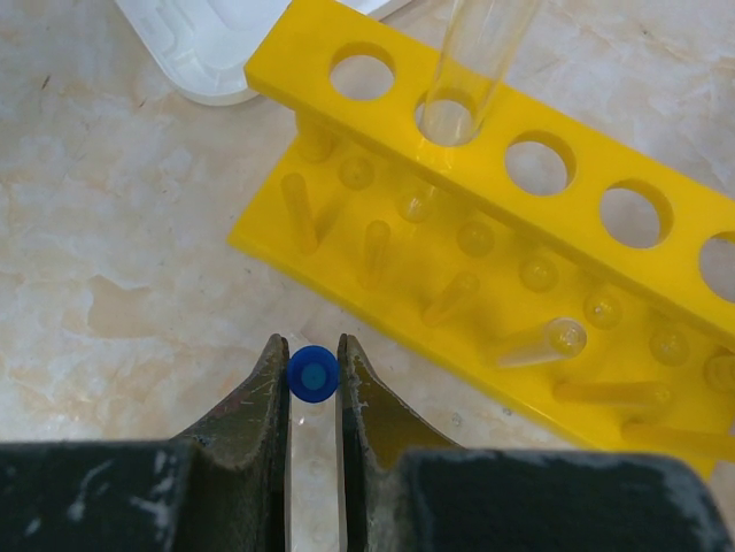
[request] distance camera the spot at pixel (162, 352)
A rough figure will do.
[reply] Around 0.23 meters
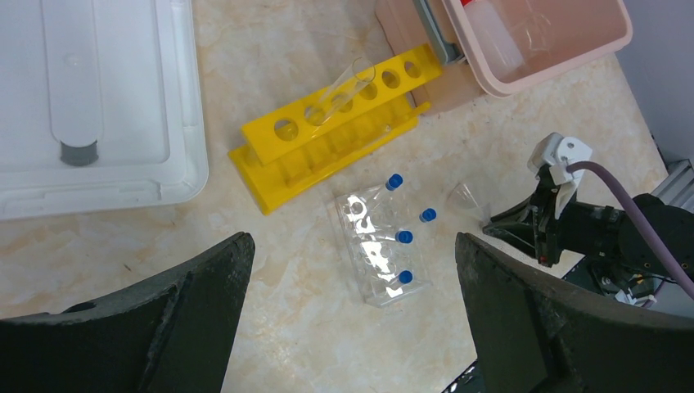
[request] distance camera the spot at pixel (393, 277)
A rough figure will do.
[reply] Around 0.44 meters
